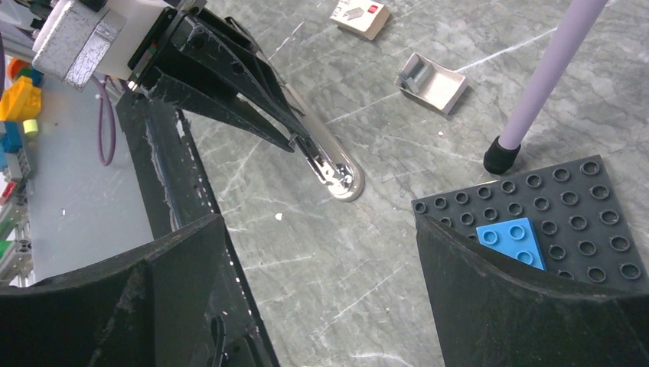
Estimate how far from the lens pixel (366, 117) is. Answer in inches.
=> About 12.4 inches.
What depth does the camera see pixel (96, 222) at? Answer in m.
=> Estimated at 0.553 meters.
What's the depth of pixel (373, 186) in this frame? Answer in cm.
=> That's 30.1 centimeters.
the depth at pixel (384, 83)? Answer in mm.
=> Close to 311 millimeters.
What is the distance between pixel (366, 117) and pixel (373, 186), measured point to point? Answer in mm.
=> Roughly 67 millimeters in a straight line.
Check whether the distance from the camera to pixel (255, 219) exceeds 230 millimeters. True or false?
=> True
